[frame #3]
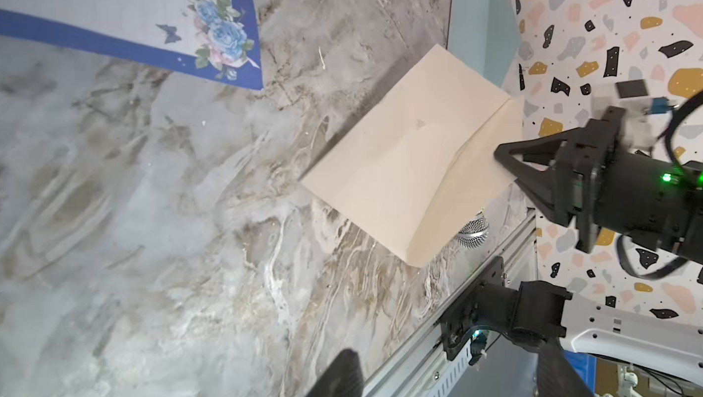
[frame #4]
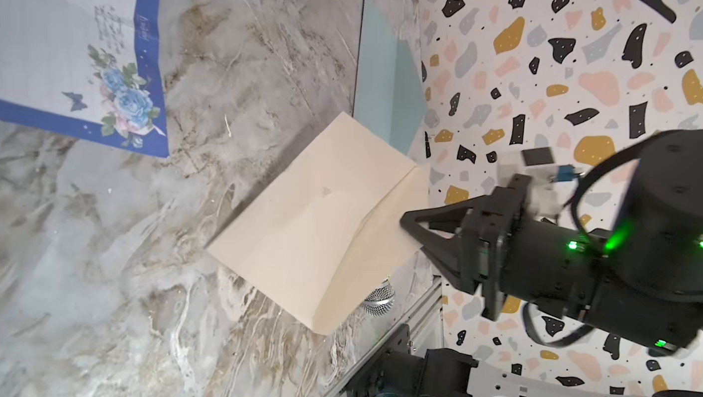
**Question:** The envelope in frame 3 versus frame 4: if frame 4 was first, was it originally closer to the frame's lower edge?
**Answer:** Yes

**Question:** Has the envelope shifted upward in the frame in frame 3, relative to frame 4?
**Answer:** Yes

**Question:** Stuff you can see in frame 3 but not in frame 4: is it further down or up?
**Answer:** Down

